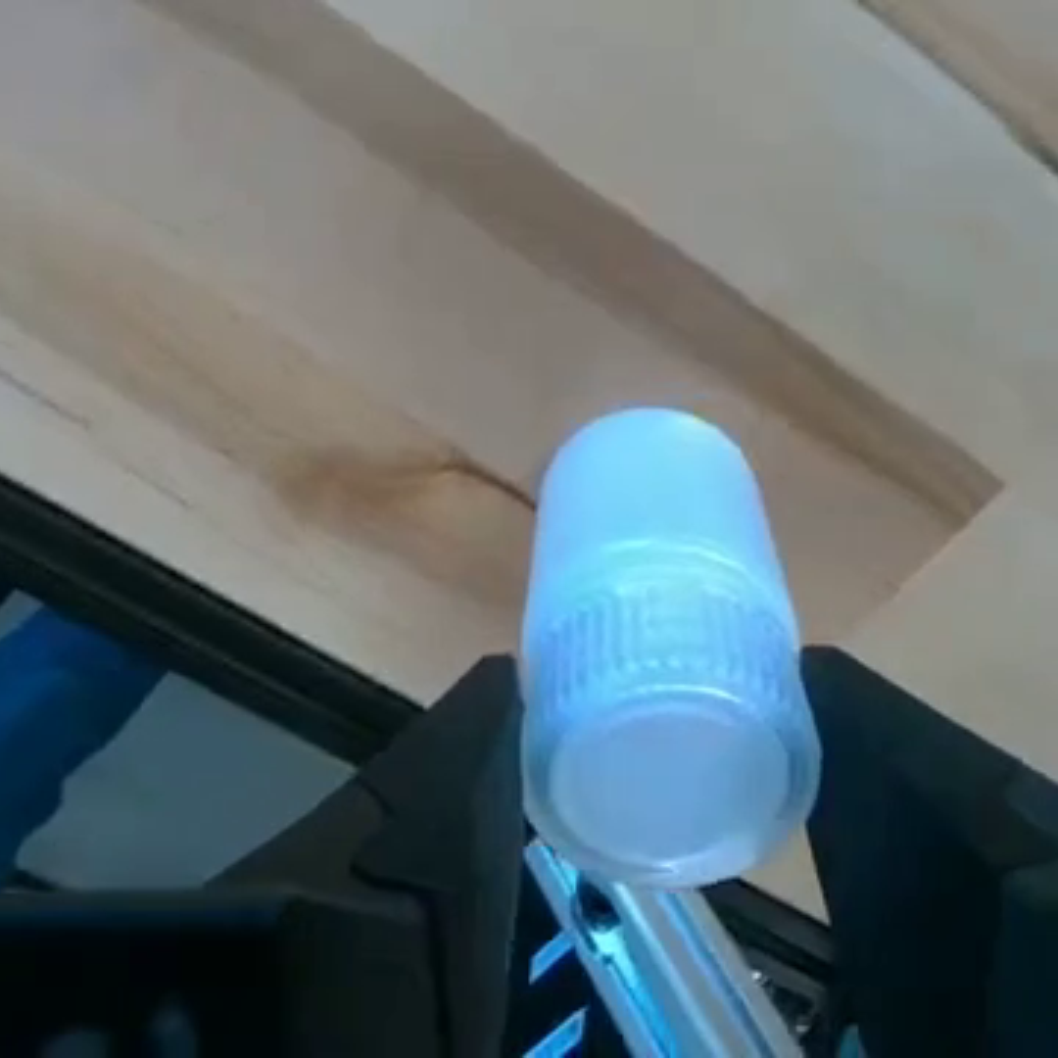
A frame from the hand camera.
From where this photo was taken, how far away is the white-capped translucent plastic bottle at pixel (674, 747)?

8.9 centimetres

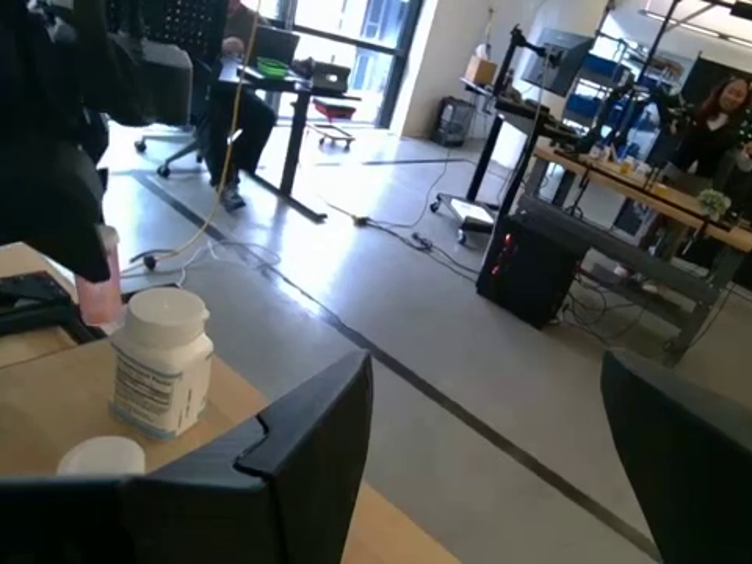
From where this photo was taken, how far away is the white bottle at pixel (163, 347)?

28.2 centimetres

